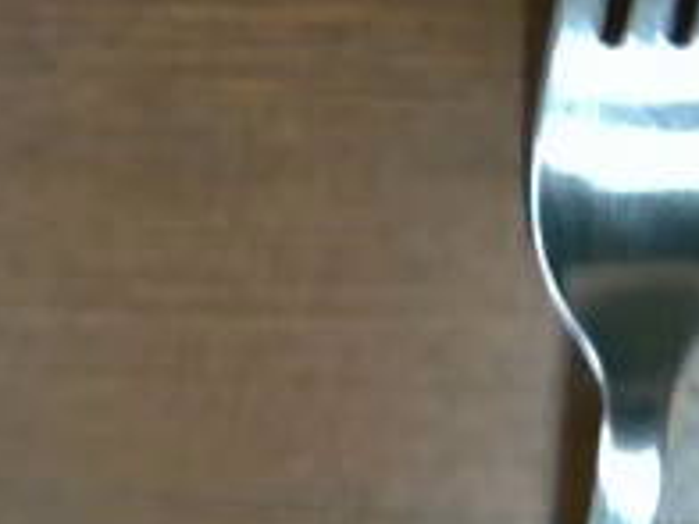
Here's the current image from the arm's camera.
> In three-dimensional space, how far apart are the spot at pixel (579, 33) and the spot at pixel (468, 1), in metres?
0.012 m
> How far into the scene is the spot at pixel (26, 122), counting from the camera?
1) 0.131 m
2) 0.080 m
1
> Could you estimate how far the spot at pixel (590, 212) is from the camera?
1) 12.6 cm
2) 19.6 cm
1
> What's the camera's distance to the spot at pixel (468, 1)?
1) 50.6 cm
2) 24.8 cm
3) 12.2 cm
3
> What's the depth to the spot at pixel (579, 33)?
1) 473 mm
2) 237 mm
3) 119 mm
3
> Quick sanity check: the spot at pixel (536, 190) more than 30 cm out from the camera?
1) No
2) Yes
1
